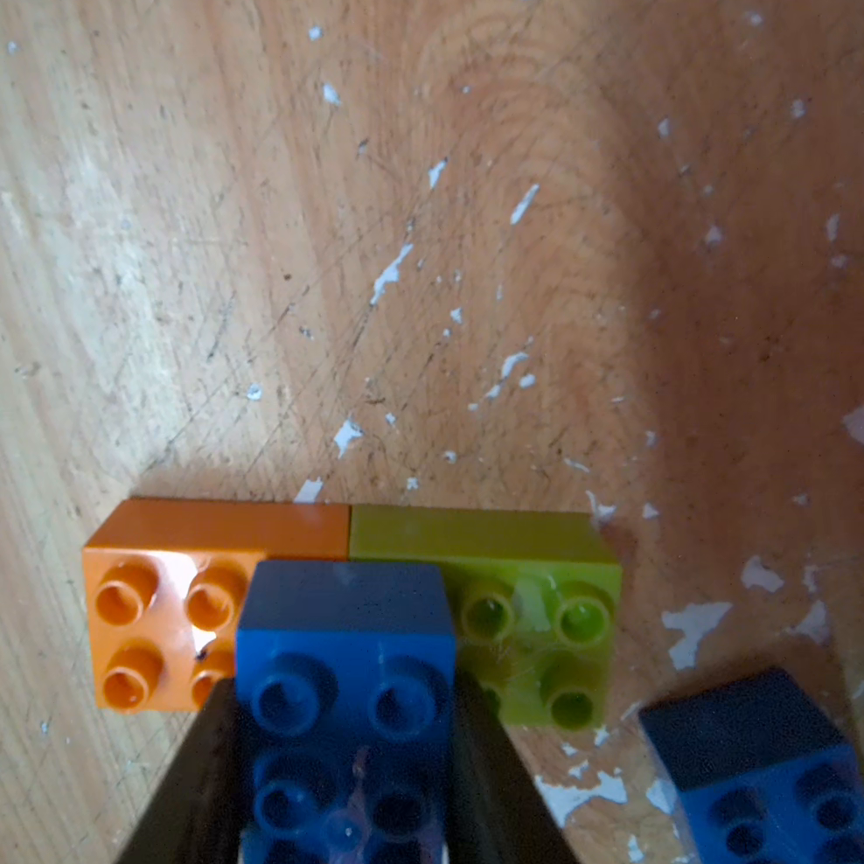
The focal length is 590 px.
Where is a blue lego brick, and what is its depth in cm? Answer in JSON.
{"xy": [757, 761], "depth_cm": 11.0}
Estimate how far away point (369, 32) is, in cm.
10.5
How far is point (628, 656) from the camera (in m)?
0.126
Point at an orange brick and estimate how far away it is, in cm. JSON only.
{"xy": [174, 556], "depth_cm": 10.8}
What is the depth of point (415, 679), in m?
0.079
